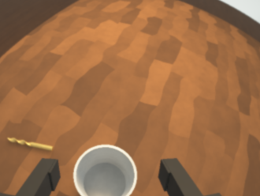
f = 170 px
Prompt: What's the planar correction from the current tool axis to the mug at pixel (105, 177)?
Response: left: 0.7 cm, then down: 10.2 cm

Prompt: How much approach distance remains between the fingertips and the mug at pixel (105, 177)?
Response: 13.4 cm

